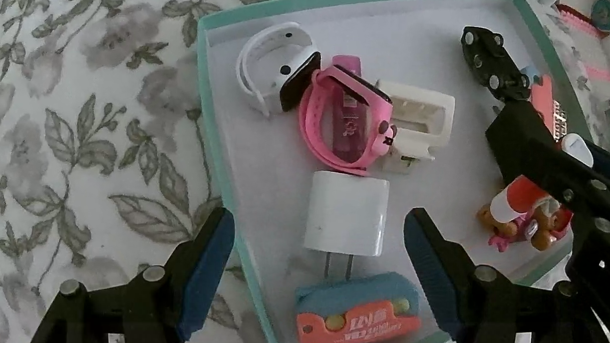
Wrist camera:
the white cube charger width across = 4.1 centimetres
